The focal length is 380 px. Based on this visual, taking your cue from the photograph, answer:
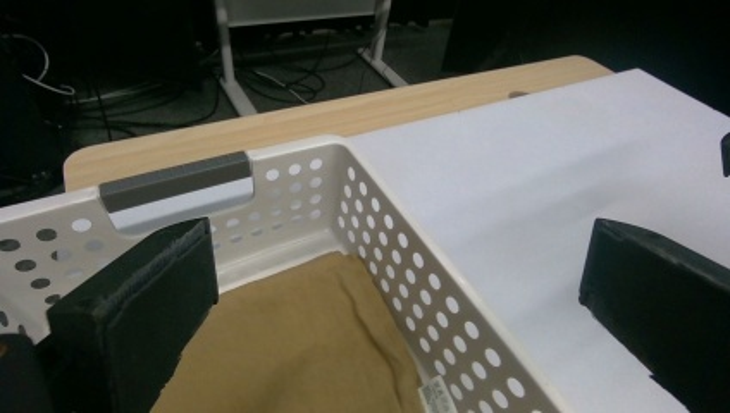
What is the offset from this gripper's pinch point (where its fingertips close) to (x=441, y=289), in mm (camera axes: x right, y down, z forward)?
(30, 35, 79)

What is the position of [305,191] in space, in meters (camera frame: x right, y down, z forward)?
(-0.041, -0.010, 0.258)

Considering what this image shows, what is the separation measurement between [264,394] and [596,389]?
0.691ft

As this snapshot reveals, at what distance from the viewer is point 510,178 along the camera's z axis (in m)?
0.379

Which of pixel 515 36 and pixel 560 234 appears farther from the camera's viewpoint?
pixel 515 36

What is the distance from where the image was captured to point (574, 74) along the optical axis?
61.3 centimetres

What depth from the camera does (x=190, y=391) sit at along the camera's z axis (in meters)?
0.187

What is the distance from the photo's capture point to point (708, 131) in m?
0.500

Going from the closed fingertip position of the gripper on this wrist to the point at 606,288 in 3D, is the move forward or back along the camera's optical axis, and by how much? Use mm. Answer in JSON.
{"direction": "back", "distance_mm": 34}

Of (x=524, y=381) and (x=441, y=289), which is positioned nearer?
(x=524, y=381)

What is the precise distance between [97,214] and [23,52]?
1376 mm

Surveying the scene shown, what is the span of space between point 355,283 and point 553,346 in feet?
0.482

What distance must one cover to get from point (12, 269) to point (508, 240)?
33.0 centimetres

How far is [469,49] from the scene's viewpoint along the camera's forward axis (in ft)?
5.198

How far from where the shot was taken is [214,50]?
5.640ft

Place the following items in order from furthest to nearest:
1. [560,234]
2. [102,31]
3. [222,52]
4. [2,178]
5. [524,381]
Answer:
[222,52] > [102,31] > [2,178] > [560,234] > [524,381]

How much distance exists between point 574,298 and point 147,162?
38.9 cm

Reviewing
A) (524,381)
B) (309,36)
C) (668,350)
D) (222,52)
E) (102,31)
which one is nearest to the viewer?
(668,350)

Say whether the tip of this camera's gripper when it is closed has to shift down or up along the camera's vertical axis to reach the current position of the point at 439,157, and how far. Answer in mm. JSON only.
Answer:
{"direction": "up", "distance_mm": 58}

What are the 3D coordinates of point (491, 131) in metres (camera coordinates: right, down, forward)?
(0.146, -0.087, 0.432)

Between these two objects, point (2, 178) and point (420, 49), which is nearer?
point (2, 178)

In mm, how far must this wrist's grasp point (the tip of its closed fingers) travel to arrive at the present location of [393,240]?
109

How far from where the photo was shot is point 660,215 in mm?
371

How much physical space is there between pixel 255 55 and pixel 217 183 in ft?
5.842

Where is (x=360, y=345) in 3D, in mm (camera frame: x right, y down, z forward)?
(-3, 82, 221)

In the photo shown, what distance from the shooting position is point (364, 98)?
1.570 feet

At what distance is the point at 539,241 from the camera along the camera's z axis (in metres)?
0.326
